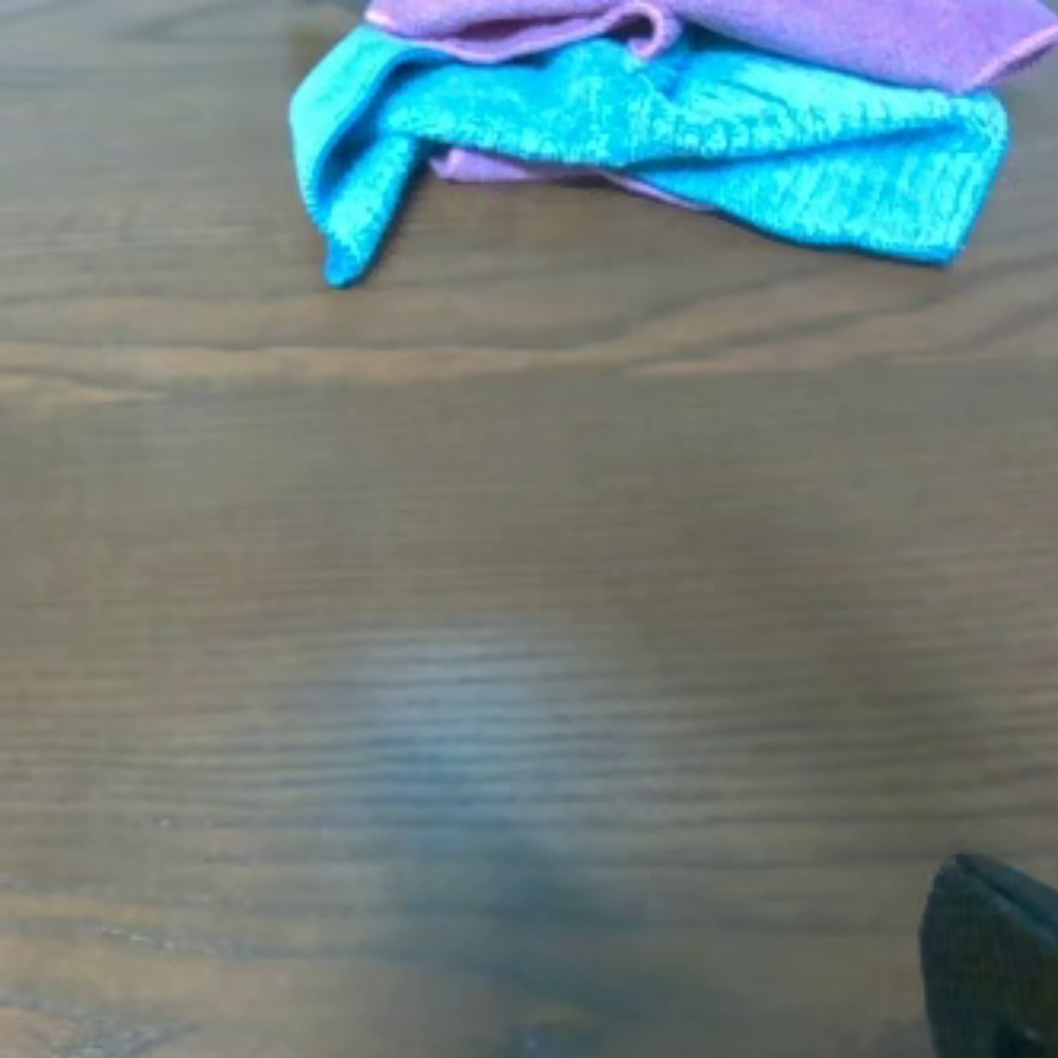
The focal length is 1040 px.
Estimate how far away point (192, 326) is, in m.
0.330
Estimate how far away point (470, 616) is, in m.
0.255
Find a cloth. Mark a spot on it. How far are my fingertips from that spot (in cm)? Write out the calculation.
Where the fingertips would meet: pixel (396, 949), depth ≈ 9.5 cm
Cloth: pixel (842, 160), depth ≈ 33.3 cm
Ahead = object depth - fingertip depth = 33.3 - 9.5 = 23.8 cm
Right of the fingertips ≈ 14.4 cm
Down from the fingertips ≈ -16.7 cm
Distance = sqrt(ahead^2 + right^2 + down^2) = sqrt(23.8^2 + 14.4^2 + (-16.7)^2) = 32.4 cm
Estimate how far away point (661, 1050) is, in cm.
19.2
